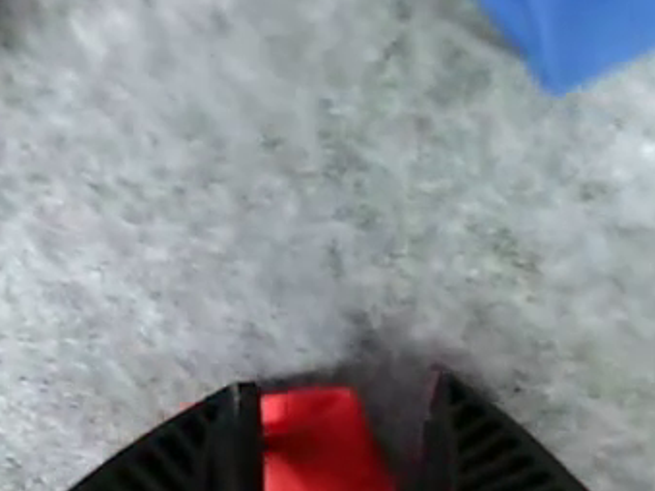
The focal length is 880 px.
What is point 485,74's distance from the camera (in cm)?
11.0

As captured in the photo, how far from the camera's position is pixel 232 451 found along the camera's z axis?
0.389 feet

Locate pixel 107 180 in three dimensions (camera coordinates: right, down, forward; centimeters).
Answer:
(-3.3, -1.0, 13.1)

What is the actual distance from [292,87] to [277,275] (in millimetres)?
32

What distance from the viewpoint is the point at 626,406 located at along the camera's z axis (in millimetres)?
135

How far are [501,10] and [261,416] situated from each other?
0.237 feet

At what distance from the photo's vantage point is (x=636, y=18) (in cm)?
7.9

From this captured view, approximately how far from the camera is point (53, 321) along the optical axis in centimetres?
15.2

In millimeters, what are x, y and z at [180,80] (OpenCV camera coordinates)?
(-20, -22, 119)

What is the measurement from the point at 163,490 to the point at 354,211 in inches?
1.83

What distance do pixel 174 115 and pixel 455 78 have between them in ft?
0.128

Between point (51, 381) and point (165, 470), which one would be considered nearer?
point (165, 470)

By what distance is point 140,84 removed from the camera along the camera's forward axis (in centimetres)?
12.1

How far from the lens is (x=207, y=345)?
14.7 centimetres

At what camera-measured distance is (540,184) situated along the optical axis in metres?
0.117

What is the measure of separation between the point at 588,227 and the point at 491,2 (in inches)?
1.87

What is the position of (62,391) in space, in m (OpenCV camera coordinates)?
(-0.049, 0.027, 0.162)

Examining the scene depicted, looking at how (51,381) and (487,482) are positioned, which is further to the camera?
(51,381)

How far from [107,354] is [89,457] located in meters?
0.030

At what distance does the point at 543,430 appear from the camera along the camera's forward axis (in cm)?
14.1
